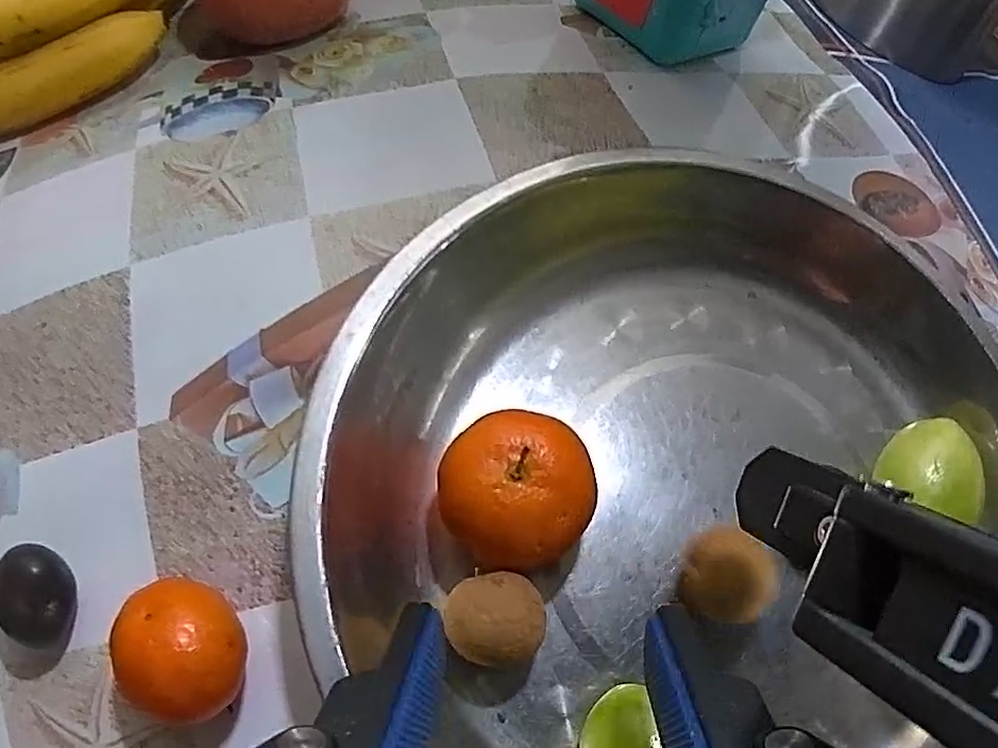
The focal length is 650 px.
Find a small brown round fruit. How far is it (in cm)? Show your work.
Location: (493, 613)
Opposite edges: (488, 574), (501, 666)
Apparent size = √((501 − 488)² + (666 − 574)²) = 93 px
True size ≈ 2.3 cm
Depth = focal length × true size / apparent size = 650 × 2.3 / 93 = 16.1 cm
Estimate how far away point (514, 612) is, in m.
0.15
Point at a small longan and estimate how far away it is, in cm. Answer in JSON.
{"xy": [729, 575], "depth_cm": 16.4}
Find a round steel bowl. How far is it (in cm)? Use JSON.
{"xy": [699, 311], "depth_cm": 21.1}
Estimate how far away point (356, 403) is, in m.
0.15
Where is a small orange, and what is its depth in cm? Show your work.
Location: (517, 479)
Opposite edges: (467, 427), (569, 549)
Apparent size = √((569 − 467)² + (549 − 427)²) = 159 px
True size ≈ 3.8 cm
Depth = focal length × true size / apparent size = 650 × 3.8 / 159 = 15.5 cm
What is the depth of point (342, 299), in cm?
19.6
